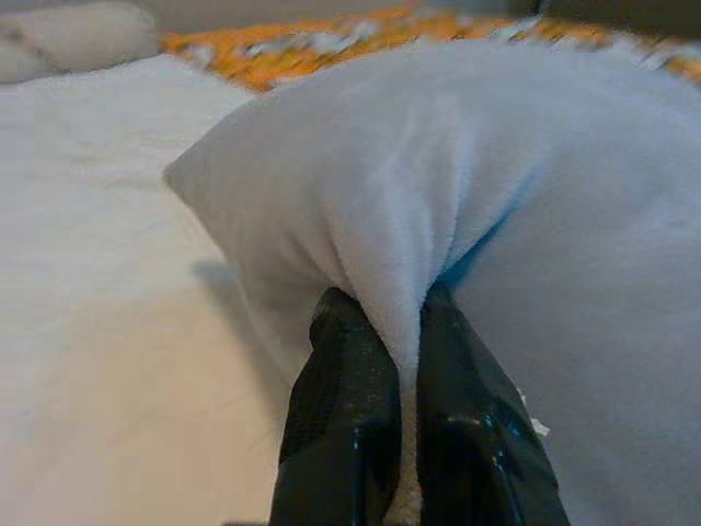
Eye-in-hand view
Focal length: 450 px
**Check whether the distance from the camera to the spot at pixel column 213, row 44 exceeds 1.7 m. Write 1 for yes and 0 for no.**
0

